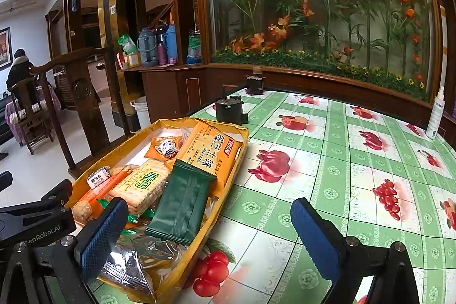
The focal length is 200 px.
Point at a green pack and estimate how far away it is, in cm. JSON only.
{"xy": [180, 208], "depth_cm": 19.3}
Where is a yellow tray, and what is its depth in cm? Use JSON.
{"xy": [238, 157], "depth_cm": 25.7}
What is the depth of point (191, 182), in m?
0.220
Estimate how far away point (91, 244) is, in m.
0.063
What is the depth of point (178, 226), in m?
0.178
